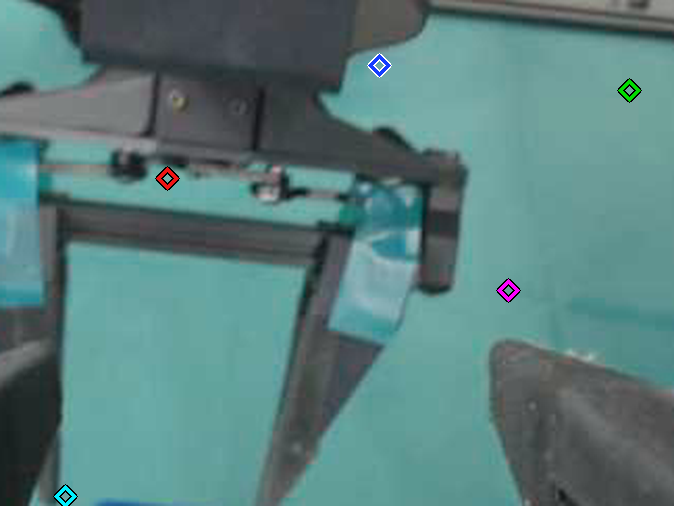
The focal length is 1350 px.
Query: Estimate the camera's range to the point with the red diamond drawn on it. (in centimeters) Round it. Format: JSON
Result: {"estimate_cm": 61}
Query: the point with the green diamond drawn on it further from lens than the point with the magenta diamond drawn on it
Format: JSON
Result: {"estimate": true}
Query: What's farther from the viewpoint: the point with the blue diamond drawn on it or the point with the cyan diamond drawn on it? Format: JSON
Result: {"estimate": "point with the blue diamond drawn on it"}
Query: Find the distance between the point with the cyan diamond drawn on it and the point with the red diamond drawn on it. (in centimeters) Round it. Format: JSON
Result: {"estimate_cm": 19}
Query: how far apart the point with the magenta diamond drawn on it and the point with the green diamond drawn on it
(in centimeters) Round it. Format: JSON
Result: {"estimate_cm": 19}
